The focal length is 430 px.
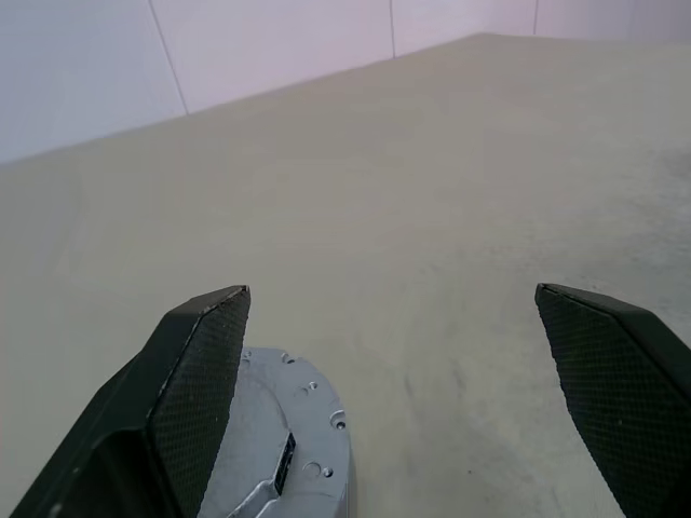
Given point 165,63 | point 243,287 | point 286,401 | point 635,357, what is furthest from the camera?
point 165,63

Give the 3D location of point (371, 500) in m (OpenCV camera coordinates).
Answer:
(0.009, 0.081, 0.144)

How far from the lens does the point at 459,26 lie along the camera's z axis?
32.19 inches

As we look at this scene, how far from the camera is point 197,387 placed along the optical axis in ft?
0.229

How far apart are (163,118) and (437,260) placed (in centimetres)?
52.3

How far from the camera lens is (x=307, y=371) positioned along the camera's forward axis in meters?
0.146

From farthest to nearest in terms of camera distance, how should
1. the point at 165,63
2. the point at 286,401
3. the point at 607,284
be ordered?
the point at 165,63 → the point at 607,284 → the point at 286,401

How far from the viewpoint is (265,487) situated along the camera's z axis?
112 mm

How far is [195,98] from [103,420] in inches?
25.81

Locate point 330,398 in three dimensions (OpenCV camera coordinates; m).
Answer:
(-0.005, 0.044, 0.138)

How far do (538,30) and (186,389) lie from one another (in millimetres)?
1067

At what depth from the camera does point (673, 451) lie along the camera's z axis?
2.40 inches

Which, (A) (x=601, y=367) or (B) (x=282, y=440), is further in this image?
(B) (x=282, y=440)

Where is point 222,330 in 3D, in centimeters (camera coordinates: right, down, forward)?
(-2.4, 1.4, 8.4)

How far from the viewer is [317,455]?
4.87 inches

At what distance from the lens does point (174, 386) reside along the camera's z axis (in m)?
0.063

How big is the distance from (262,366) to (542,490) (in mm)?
102

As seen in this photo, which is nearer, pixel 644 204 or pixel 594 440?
pixel 594 440

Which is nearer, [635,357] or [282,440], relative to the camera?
[635,357]

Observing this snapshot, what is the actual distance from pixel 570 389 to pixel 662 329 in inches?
1.00

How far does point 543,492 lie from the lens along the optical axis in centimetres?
13.8

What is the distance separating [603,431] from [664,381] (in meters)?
0.021

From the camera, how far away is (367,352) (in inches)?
7.78
